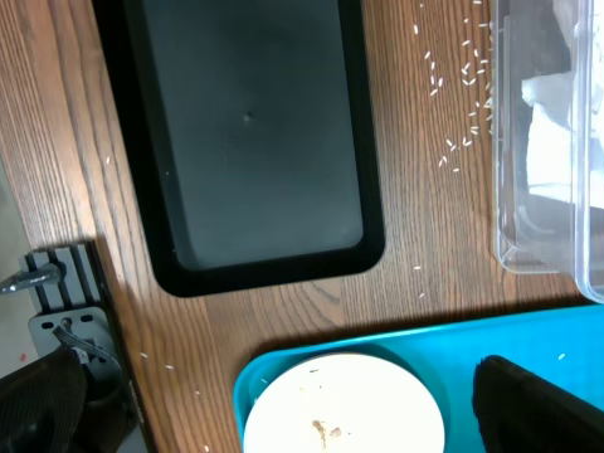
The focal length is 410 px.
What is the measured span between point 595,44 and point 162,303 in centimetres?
39.5

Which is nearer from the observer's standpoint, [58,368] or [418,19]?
[58,368]

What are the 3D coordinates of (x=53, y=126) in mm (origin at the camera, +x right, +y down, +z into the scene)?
(-209, -84, 331)

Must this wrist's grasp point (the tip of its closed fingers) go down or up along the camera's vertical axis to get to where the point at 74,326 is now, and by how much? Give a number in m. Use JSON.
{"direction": "down", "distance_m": 0.052}

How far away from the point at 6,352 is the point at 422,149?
4.692 feet

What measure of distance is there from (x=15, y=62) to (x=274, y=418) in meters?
0.380

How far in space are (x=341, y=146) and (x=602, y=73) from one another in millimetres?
190

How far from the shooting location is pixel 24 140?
332 mm

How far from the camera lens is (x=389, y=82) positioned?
0.339 metres

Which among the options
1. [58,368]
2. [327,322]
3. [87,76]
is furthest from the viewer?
[327,322]

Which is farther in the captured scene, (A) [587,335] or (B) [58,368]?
(A) [587,335]

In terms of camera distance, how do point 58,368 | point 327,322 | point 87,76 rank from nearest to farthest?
point 58,368 < point 87,76 < point 327,322

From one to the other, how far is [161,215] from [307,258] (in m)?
0.133

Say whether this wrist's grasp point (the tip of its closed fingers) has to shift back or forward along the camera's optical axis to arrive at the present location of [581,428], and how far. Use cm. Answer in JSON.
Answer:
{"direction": "back", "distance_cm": 3.0}

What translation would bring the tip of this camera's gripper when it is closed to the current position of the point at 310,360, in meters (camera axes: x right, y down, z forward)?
(0.013, 0.089, 0.281)

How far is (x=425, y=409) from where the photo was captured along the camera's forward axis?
384 millimetres

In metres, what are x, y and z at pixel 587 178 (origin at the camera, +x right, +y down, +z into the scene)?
(0.178, -0.030, 0.262)

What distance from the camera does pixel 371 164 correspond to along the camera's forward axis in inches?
13.84

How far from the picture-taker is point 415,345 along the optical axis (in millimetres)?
389

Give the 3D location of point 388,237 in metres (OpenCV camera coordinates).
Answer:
(0.076, 0.009, 0.367)

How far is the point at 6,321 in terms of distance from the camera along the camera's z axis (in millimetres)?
1207

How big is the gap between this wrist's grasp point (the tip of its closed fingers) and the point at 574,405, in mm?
57

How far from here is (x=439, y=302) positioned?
0.383 m

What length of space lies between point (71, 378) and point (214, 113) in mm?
279

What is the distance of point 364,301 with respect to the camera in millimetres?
379

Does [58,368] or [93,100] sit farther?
[93,100]

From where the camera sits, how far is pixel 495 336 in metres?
0.391
